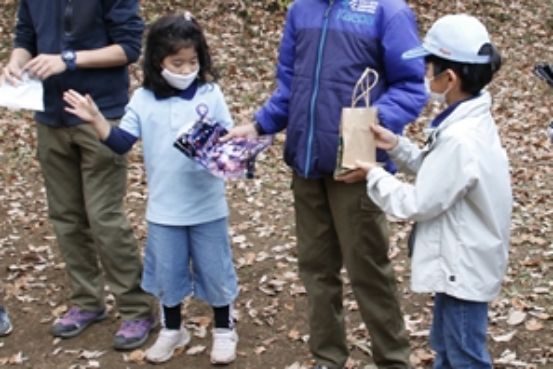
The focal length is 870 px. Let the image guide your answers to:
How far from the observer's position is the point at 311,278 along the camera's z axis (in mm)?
4221

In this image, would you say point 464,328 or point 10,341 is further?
point 10,341

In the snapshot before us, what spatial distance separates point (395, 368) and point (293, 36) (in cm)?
166

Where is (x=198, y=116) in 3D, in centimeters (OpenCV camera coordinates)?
(-39, -34, 438)

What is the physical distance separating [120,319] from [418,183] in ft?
8.33

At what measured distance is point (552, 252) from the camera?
6.01m

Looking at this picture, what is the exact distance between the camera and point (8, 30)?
441 inches

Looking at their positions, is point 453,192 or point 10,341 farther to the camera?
point 10,341

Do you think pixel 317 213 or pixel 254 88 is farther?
pixel 254 88

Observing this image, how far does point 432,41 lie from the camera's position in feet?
11.1

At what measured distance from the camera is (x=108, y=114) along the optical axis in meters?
4.72

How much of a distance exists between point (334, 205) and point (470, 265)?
0.75 metres

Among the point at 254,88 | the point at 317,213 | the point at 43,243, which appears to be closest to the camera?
the point at 317,213

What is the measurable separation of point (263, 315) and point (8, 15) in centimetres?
772

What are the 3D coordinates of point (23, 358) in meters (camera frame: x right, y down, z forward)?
(-1.39, 0.95, 4.97)

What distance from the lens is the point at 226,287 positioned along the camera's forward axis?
467 centimetres

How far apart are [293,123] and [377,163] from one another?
52cm

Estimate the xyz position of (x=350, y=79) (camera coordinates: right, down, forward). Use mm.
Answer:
(323, -455, 3748)

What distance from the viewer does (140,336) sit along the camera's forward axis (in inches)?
196

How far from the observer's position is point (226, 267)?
4643mm

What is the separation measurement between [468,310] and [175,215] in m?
1.64

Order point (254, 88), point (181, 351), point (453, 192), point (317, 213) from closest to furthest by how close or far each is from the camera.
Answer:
point (453, 192) → point (317, 213) → point (181, 351) → point (254, 88)

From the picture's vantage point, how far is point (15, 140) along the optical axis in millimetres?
8857
